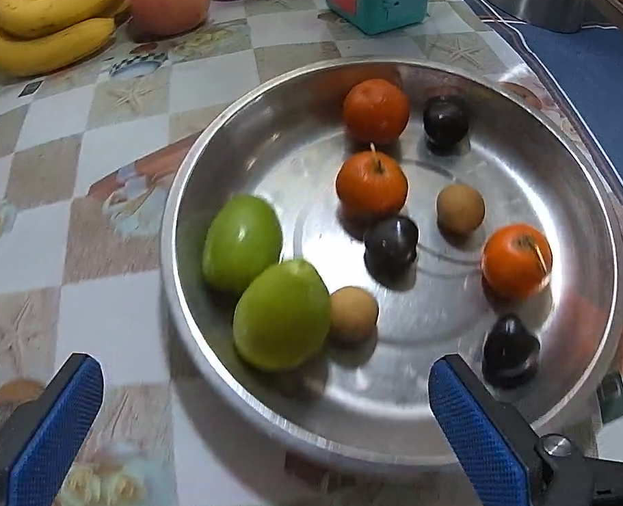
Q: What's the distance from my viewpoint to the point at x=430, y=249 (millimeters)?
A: 215 millimeters.
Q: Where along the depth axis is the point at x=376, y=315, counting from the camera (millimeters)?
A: That's 184 millimeters.
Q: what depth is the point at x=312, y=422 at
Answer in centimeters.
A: Somewhere near 15.5 centimeters.
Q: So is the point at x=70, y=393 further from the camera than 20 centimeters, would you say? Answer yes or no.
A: no
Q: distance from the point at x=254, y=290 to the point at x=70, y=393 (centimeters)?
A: roughly 8.5 centimeters
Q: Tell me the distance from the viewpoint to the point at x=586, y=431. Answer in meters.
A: Somewhere near 0.161 meters.
